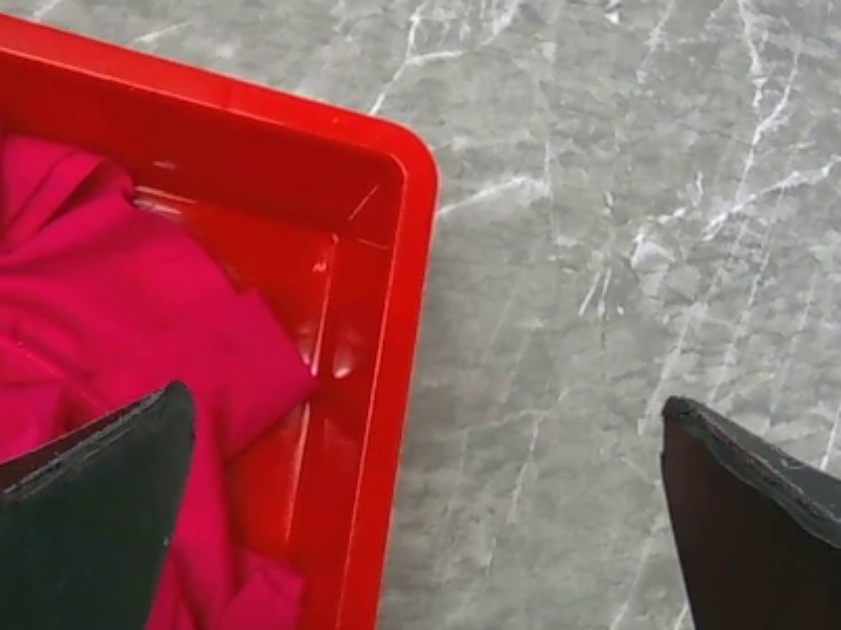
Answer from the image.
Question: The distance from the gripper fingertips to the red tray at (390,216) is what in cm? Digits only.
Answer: 15.3

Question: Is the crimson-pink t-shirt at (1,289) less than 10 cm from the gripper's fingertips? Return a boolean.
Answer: false

